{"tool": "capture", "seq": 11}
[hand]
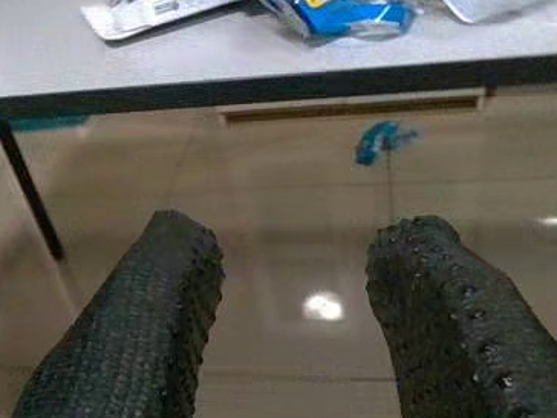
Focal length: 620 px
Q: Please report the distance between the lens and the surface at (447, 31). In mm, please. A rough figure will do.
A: 354 mm
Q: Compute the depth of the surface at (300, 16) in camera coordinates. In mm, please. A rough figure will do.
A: 359 mm
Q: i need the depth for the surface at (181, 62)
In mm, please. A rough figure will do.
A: 375 mm
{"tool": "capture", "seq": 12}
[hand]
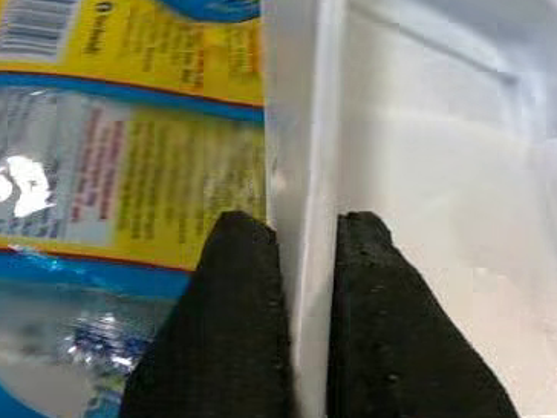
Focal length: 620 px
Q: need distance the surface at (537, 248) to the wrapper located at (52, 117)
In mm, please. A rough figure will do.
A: 112 mm
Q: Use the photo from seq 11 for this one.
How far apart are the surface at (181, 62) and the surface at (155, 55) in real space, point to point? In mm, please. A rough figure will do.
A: 25 mm
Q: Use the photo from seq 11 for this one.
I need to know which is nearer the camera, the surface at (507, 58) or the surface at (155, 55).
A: the surface at (507, 58)
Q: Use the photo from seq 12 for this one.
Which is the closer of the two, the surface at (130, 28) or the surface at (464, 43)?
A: the surface at (130, 28)
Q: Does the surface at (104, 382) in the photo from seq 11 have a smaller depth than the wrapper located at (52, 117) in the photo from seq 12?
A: yes
